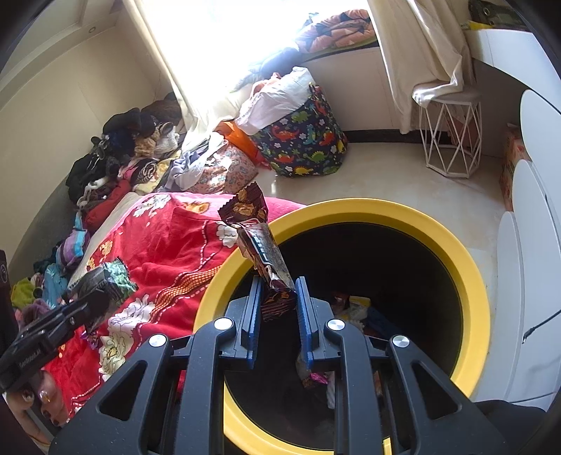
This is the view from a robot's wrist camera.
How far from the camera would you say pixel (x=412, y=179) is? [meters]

Somewhere near 0.926 meters.

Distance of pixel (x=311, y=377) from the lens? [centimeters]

That's 27.8 centimeters.

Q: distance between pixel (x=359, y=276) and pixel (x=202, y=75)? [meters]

Just about 1.885 meters.

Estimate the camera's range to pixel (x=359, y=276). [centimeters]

28.7 centimeters or so.

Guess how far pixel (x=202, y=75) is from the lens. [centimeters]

Estimated at 136.5 centimeters.

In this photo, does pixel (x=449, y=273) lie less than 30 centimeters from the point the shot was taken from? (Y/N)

Y

